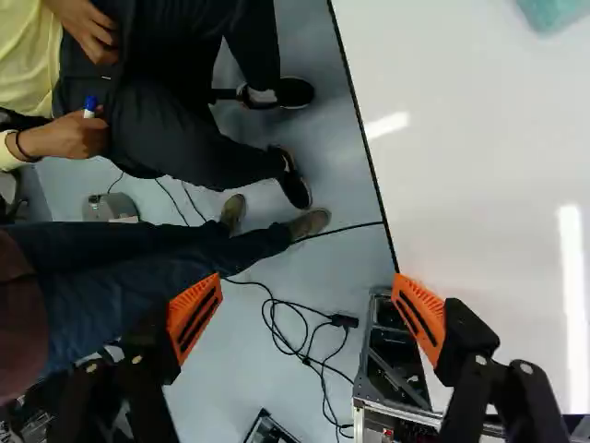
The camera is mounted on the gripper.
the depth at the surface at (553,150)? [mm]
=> I'd say 124 mm.
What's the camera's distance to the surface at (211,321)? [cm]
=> That's 141.1 cm.
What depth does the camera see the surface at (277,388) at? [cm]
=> I'd estimate 132.0 cm.
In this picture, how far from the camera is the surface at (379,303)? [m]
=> 0.883 m.
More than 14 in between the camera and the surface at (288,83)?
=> yes
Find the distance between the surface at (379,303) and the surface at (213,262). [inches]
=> It's about 25.4 in.
